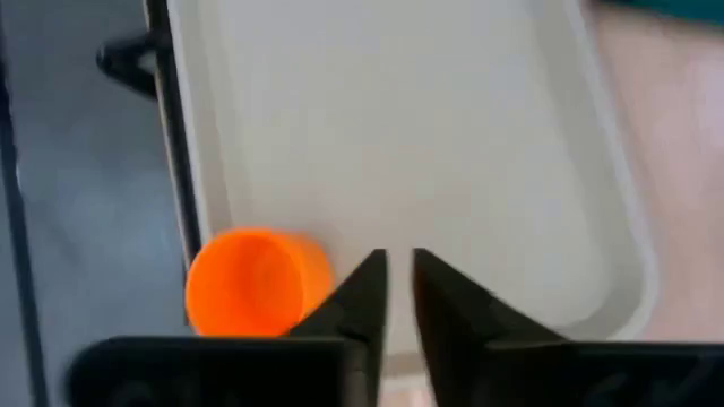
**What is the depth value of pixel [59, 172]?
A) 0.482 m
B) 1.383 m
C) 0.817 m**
B)

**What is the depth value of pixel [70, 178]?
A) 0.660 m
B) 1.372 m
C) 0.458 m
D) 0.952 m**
B)

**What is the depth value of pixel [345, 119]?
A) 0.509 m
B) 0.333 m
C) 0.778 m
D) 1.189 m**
B)

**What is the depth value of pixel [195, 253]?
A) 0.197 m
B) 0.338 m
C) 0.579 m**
B)

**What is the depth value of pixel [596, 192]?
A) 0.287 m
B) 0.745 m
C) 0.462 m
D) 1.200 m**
A)

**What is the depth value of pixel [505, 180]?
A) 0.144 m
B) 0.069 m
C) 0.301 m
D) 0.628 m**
C)

